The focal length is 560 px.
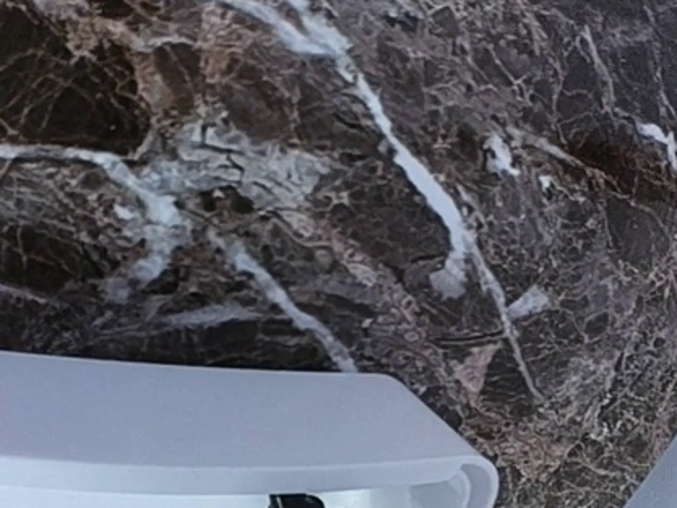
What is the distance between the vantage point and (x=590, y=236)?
0.152 metres

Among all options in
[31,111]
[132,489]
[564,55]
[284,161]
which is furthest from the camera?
[564,55]

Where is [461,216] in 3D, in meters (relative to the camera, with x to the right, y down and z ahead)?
(0.030, -0.009, 0.133)

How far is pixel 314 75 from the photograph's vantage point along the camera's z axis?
11.2cm

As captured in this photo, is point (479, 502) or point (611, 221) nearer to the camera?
point (479, 502)

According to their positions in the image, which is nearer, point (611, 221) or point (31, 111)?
point (31, 111)

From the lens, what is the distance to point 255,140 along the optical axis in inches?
4.37

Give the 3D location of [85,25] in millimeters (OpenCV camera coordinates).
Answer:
(-48, -45, 93)

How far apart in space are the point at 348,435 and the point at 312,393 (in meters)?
0.019

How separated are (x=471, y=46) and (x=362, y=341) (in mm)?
75

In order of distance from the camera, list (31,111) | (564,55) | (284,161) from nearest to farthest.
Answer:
1. (31,111)
2. (284,161)
3. (564,55)

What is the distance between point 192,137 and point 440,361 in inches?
3.26

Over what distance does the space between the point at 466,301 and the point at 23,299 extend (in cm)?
10.4

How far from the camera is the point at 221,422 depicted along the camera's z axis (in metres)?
0.092

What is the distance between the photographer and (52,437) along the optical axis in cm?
7.4

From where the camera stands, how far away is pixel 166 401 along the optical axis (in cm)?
9.6

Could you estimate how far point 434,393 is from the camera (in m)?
0.143

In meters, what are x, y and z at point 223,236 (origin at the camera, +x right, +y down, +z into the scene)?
(-0.024, -0.004, 0.113)

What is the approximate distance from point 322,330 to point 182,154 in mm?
50

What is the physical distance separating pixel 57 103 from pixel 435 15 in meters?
0.084

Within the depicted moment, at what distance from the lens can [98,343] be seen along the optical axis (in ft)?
0.354

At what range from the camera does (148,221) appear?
107 mm

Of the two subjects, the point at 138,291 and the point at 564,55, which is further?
the point at 564,55
